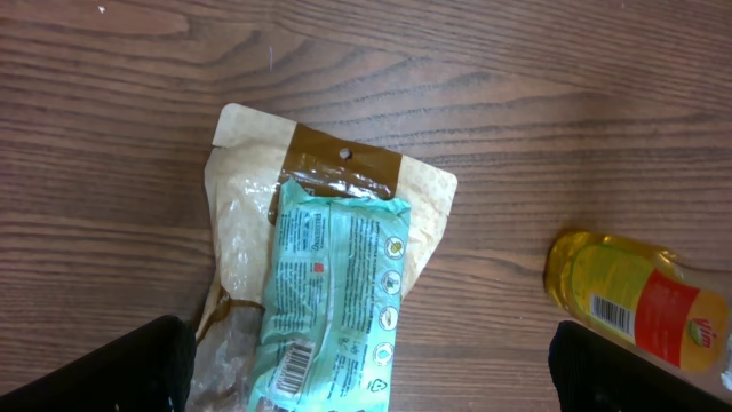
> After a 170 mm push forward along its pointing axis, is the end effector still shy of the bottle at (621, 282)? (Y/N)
N
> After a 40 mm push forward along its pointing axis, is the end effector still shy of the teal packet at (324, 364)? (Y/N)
Y
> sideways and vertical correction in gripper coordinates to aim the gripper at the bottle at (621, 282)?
right 15.4 cm, then down 6.6 cm
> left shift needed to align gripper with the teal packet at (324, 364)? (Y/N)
Y
